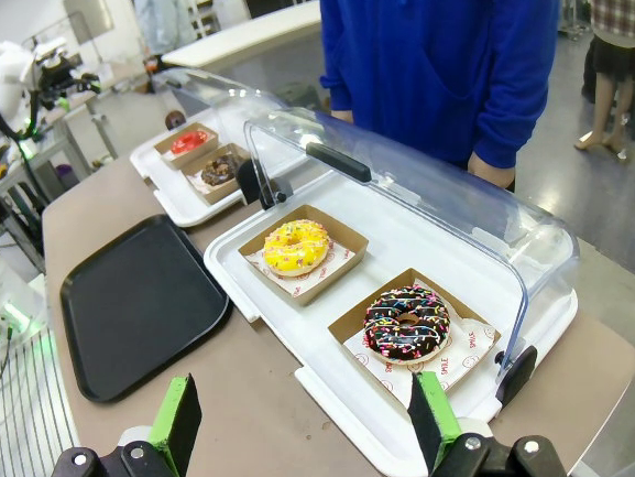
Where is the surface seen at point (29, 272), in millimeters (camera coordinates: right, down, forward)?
(-1755, 184, 1969)

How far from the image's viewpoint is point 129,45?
13.840ft

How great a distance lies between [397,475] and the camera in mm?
317

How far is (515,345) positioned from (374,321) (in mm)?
160

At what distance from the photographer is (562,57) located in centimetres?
286.2

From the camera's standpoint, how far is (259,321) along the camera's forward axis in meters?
0.507

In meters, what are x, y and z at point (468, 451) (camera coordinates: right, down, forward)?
(0.036, 0.051, 0.082)

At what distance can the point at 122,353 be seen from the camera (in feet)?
1.703

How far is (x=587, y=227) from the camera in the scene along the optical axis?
1459mm

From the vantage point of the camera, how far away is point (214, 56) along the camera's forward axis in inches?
56.74

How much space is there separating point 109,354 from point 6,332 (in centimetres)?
50.3

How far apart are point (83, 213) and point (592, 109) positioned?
9.355 ft

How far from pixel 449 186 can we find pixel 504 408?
0.757ft

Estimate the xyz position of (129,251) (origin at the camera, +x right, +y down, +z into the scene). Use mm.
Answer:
(-354, 22, 692)

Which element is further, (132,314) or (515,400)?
(132,314)

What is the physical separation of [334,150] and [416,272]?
0.592 ft

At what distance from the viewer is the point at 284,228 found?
57.1 centimetres

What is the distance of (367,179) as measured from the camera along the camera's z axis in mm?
356

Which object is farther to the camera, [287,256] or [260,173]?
[260,173]

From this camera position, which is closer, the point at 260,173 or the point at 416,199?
the point at 416,199

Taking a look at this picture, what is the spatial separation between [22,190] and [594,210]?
3.229 m

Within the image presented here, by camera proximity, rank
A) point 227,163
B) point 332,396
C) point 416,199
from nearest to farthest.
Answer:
point 416,199 < point 332,396 < point 227,163

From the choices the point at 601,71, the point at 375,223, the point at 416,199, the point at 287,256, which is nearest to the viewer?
the point at 416,199
